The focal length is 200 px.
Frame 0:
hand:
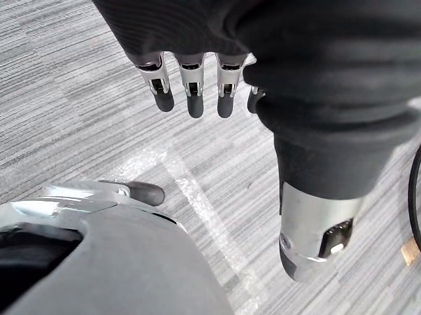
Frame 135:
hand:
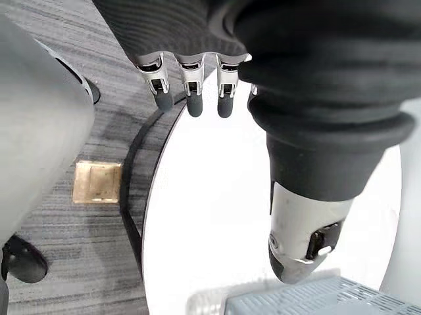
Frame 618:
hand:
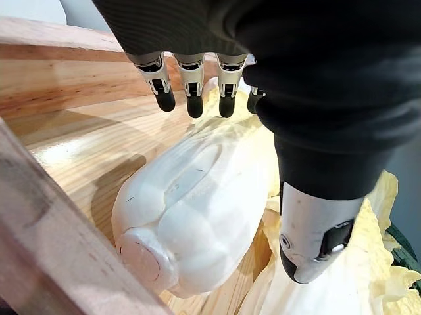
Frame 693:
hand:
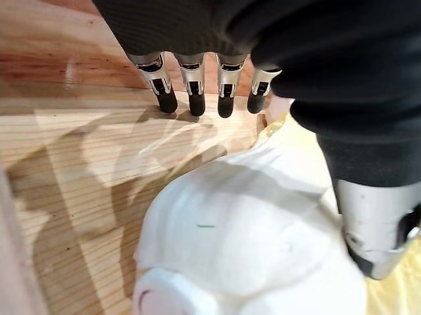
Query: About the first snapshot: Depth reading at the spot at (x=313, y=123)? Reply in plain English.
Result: Roughly 5.5 cm from the viewpoint.
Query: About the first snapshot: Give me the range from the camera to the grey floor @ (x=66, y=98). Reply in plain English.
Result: 47.0 cm, roughly.
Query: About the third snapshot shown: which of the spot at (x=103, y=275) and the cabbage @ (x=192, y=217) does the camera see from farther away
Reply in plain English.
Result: The cabbage @ (x=192, y=217) is more distant.
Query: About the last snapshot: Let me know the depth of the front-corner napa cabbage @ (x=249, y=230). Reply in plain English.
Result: The depth is 9.3 cm.
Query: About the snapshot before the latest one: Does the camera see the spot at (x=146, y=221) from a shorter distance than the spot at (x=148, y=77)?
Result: Yes.
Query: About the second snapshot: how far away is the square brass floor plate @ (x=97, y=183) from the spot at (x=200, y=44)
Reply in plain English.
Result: Around 54.6 cm, point to point.
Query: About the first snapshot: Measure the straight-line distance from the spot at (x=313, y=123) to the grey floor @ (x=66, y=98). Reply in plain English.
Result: Approximately 58.0 cm.
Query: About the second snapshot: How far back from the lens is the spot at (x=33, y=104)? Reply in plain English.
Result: The spot at (x=33, y=104) sits about 11.2 cm away.
